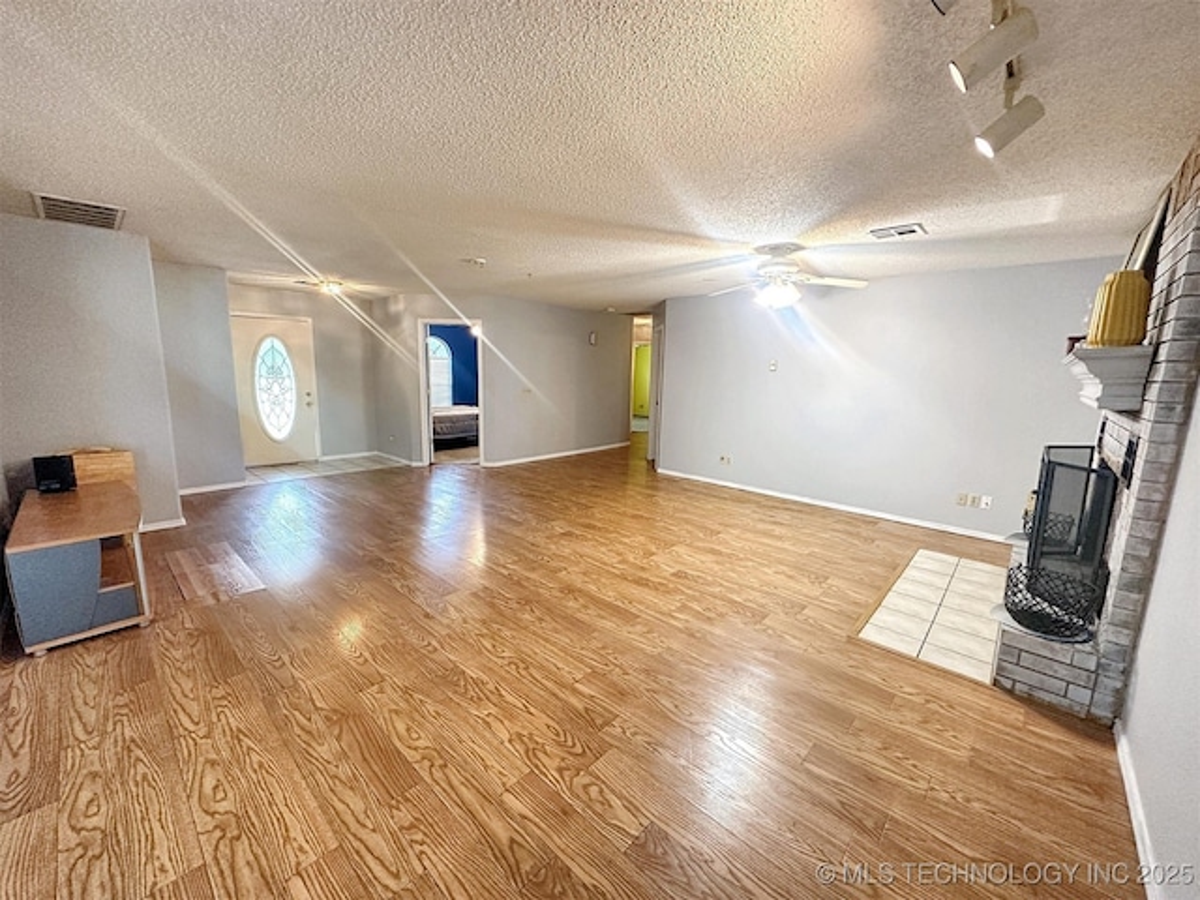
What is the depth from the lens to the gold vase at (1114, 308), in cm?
194.8
